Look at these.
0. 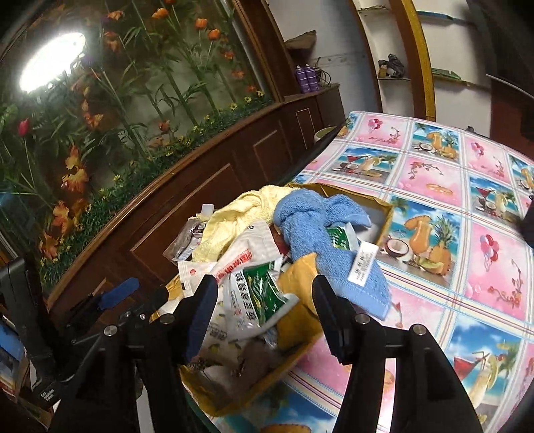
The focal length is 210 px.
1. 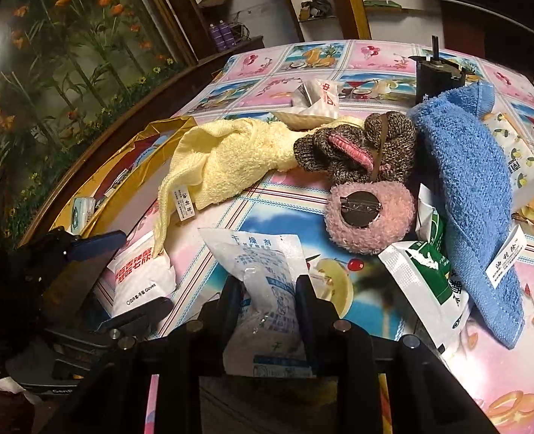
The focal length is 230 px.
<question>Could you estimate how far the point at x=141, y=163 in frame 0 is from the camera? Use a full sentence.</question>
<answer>The depth at the point at x=141, y=163 in frame 0 is 789 mm.</answer>
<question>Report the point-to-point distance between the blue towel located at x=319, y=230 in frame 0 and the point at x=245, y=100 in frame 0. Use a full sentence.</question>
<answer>In the real scene, the blue towel located at x=319, y=230 in frame 0 and the point at x=245, y=100 in frame 0 are separated by 1153 mm, point to point.</answer>
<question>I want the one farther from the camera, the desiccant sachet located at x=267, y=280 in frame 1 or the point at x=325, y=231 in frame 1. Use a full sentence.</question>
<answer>Of the pair the desiccant sachet located at x=267, y=280 in frame 1 and the point at x=325, y=231 in frame 1, the one farther out is the point at x=325, y=231 in frame 1.</answer>
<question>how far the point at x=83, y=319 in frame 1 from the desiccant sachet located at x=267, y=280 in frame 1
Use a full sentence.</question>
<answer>In the real scene, the point at x=83, y=319 in frame 1 and the desiccant sachet located at x=267, y=280 in frame 1 are separated by 212 mm, point to point.</answer>
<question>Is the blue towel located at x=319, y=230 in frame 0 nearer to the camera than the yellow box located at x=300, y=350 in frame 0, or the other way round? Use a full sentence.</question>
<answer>In the depth comparison of the yellow box located at x=300, y=350 in frame 0 and the blue towel located at x=319, y=230 in frame 0, the closer one is the yellow box.</answer>
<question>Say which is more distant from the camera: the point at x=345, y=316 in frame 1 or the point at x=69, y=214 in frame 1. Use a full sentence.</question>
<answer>When the point at x=345, y=316 in frame 1 and the point at x=69, y=214 in frame 1 are compared by camera distance, the farther is the point at x=69, y=214 in frame 1.</answer>
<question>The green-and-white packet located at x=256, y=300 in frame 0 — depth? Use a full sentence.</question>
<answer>From where the picture was taken, the green-and-white packet located at x=256, y=300 in frame 0 is about 169 mm away.</answer>
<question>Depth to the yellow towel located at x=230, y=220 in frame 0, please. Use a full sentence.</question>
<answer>The yellow towel located at x=230, y=220 in frame 0 has a depth from the camera of 259 mm.</answer>
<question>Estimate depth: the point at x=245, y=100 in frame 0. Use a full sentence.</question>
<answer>The camera is separated from the point at x=245, y=100 in frame 0 by 1054 mm.</answer>
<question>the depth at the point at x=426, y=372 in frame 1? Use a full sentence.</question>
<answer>The range from the camera to the point at x=426, y=372 in frame 1 is 47 mm.</answer>
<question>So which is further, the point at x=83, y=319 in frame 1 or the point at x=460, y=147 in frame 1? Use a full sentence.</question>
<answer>Between the point at x=460, y=147 in frame 1 and the point at x=83, y=319 in frame 1, the one that lies farther from the camera is the point at x=83, y=319 in frame 1.</answer>
